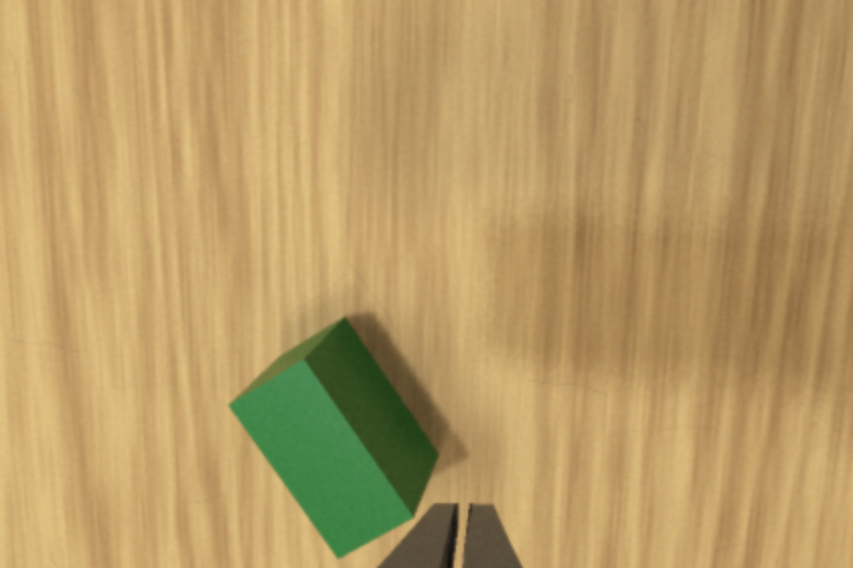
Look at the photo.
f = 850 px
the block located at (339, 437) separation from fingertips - 9.4 centimeters.
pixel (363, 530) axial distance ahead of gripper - 7.7 centimeters.
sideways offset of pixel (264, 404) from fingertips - Left 6.1 centimeters.
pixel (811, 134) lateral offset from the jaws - Right 9.0 centimeters.
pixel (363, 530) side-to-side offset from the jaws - Left 3.5 centimeters.
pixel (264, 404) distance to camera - 23.2 centimeters.
